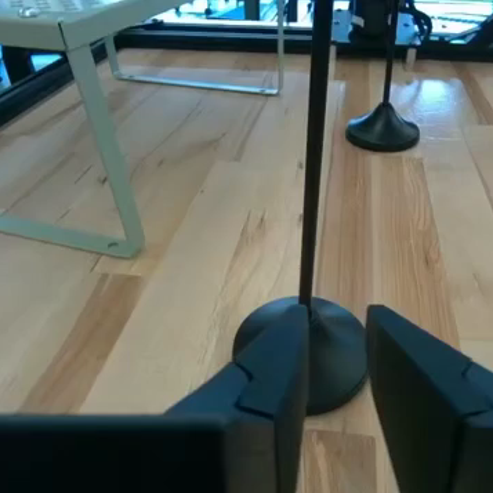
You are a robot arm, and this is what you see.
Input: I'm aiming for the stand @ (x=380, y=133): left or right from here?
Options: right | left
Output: right
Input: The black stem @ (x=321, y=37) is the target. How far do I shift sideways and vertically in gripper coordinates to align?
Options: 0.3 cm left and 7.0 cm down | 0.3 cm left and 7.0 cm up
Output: 0.3 cm left and 7.0 cm up
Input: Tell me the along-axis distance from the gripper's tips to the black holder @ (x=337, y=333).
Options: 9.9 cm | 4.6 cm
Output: 9.9 cm
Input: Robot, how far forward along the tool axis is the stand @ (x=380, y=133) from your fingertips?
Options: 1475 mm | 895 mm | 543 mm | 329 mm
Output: 329 mm
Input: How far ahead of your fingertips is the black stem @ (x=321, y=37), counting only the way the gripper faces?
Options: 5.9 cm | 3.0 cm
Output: 5.9 cm
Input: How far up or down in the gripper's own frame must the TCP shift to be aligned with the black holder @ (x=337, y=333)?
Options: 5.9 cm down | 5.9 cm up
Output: 5.9 cm down
